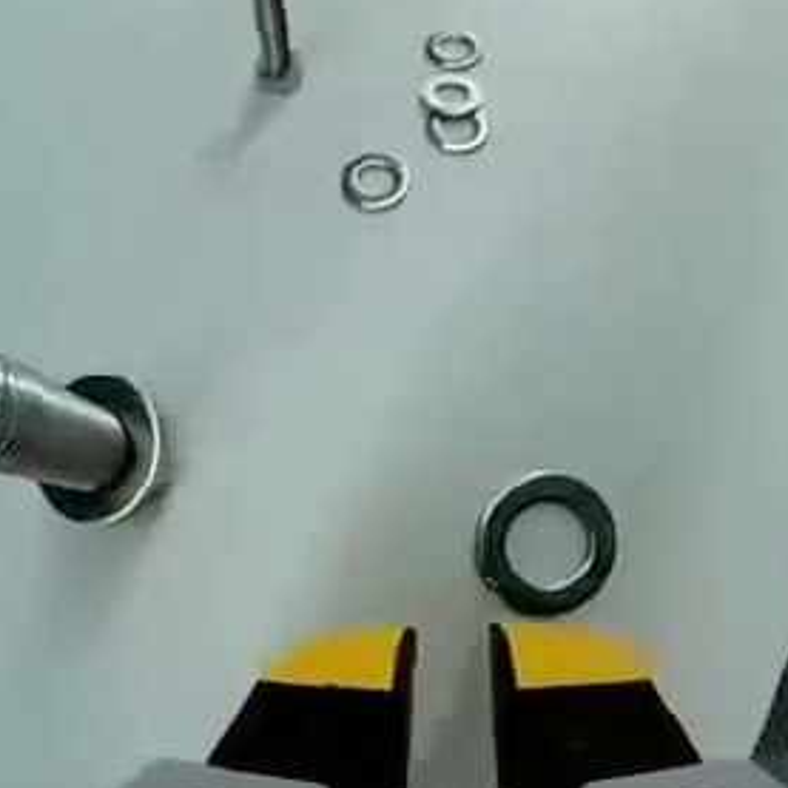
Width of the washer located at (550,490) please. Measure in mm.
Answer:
35 mm
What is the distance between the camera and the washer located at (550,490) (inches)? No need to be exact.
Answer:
6 in
